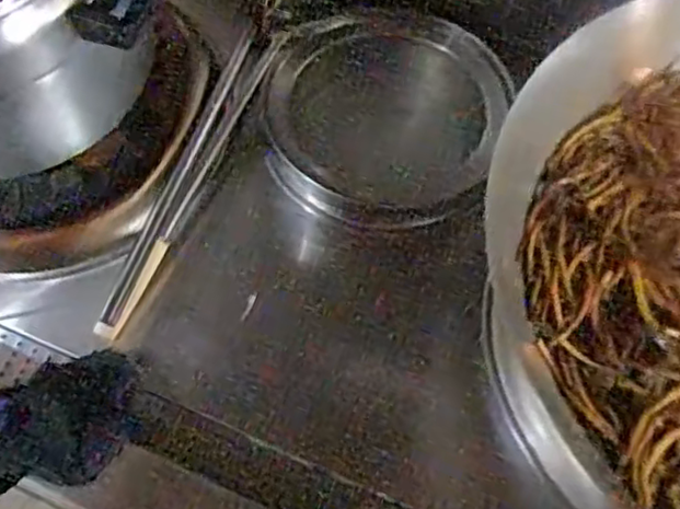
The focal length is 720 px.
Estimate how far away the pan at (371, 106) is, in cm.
90.1
